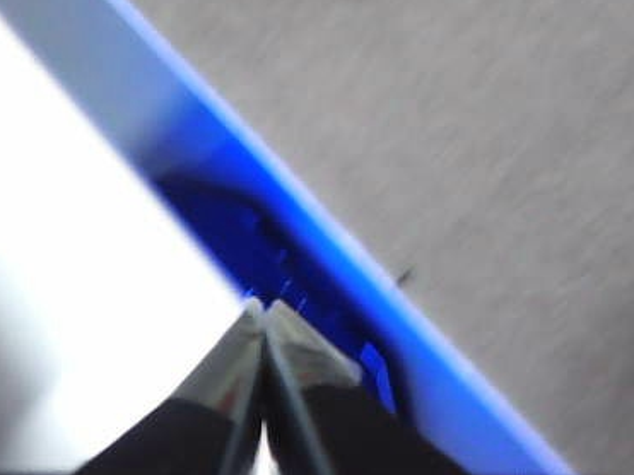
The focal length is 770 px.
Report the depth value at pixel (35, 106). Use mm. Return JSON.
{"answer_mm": 367}

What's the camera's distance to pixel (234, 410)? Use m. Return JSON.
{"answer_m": 0.097}

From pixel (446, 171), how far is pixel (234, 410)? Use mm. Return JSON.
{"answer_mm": 255}

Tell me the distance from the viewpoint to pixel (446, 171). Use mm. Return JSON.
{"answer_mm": 338}

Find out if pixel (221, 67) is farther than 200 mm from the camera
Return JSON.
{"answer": true}

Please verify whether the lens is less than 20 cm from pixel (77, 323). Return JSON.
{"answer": false}

